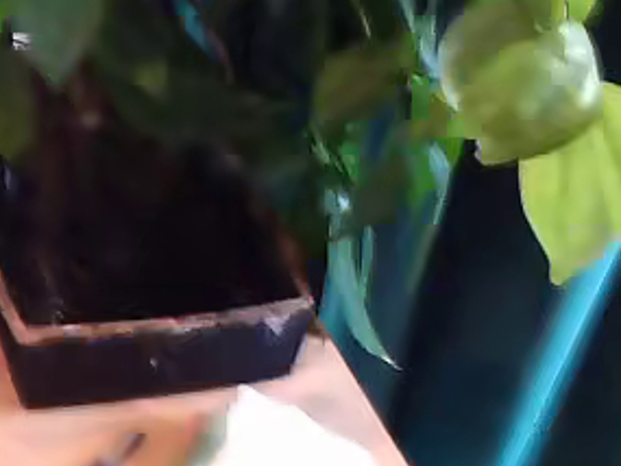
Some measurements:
Estimate the real-world distance between pixel (70, 277) and the potted plant at (144, 90). Answer in centimetres.
Measured point to point, pixel (70, 277) and the potted plant at (144, 90) are 11.3 cm apart.
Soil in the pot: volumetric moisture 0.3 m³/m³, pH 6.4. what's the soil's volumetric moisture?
The soil's volumetric moisture is 0.3 m³/m³.
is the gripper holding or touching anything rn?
No, I can't see the gripper holding or touching anything in this photo.
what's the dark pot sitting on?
A light tan, table-like surface
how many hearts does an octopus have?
Three hearts
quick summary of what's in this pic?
A blurry close-up of a plant in a dark, angular pot on a light tan surface, with a shiny round green thing and a yellow-green leaf at upper right and a bright teal bar against a dark background.
